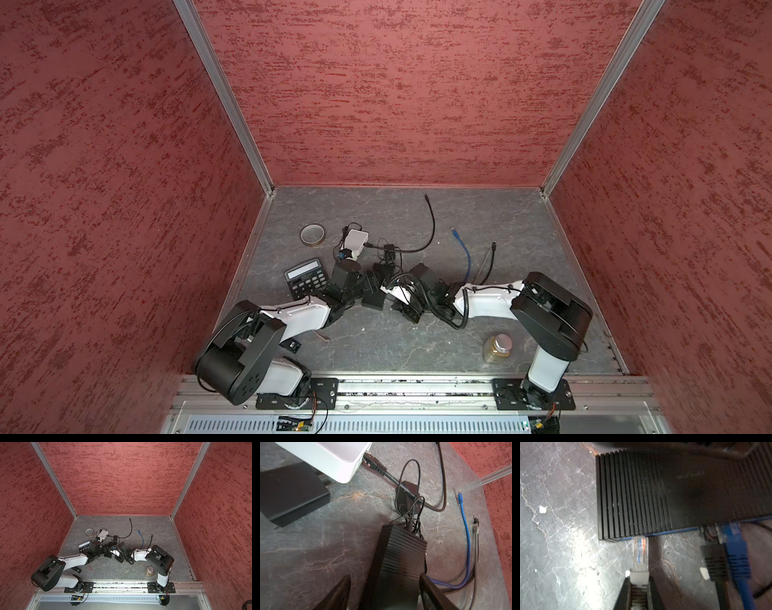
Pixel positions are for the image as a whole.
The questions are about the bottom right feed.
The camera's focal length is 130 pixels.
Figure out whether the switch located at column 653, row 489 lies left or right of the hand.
Right

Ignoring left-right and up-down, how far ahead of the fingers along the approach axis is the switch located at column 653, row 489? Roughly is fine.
0.03 meters

